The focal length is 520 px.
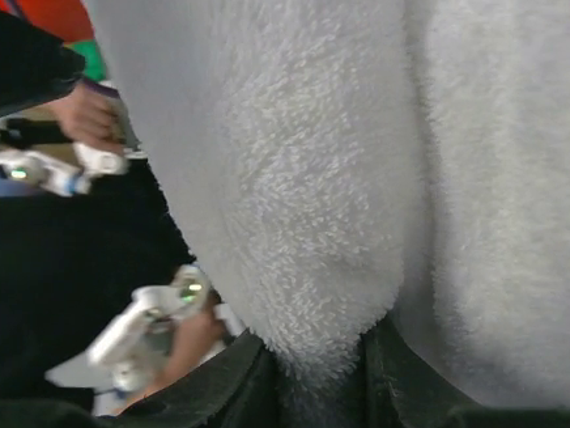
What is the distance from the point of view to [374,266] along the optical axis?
0.358ft

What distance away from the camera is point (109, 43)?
0.114m

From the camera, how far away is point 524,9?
89mm

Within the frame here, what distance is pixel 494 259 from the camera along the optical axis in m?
0.110

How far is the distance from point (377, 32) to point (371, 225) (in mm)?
38

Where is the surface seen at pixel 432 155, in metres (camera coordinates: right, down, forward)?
(0.033, -0.013, 0.114)

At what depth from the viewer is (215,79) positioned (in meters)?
0.106

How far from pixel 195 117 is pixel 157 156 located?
0.048 ft

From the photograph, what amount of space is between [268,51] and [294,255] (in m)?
0.040

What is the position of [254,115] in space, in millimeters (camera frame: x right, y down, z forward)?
(-6, -19, 103)

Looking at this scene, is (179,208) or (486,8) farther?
(179,208)

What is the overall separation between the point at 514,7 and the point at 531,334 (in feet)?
0.221

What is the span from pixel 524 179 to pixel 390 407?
5.5 cm

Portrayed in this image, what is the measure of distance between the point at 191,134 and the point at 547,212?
0.074 meters

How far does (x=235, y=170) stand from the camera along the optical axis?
0.353ft

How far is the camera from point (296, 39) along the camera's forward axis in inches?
3.89

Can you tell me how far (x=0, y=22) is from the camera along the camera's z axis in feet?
0.511

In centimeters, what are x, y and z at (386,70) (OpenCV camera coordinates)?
(2.1, -2.9, 10.5)

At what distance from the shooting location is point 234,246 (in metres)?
0.112
